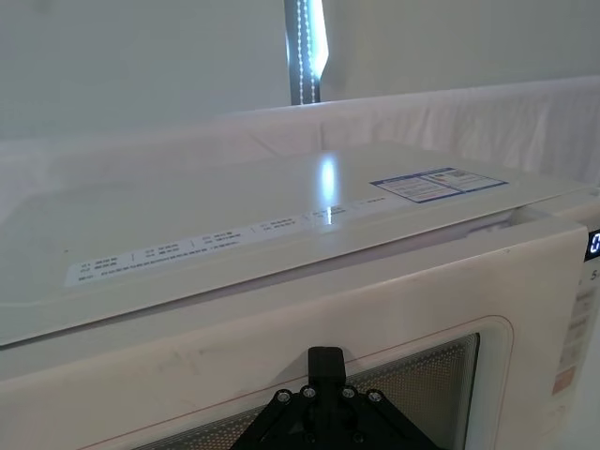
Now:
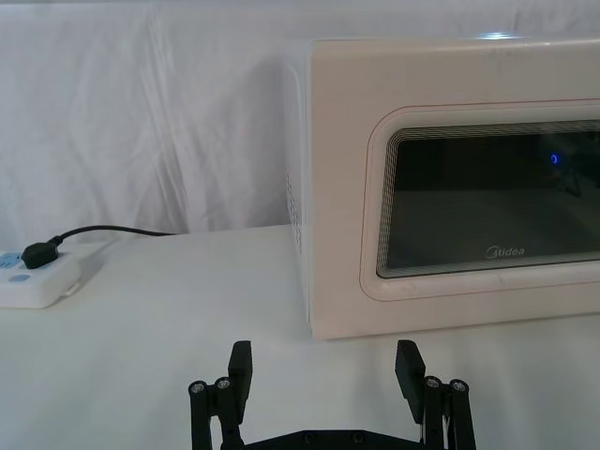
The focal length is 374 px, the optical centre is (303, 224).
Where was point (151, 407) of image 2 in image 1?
out of view
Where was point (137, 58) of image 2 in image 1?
out of view
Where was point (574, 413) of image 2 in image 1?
out of view
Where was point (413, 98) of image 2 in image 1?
[65, 438]
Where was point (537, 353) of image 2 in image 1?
out of view
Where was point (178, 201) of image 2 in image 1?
out of view
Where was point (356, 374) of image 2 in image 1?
out of view
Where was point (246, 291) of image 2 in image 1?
out of view
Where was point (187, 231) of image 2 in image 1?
out of view
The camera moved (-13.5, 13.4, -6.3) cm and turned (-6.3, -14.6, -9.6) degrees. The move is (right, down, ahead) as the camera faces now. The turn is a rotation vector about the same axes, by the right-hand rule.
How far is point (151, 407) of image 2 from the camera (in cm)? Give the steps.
Match in image 1: out of view, so can't triangulate
Depth ≈ 28.9 cm
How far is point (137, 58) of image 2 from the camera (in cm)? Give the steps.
Match in image 1: out of view, so can't triangulate
Depth ≈ 49.7 cm
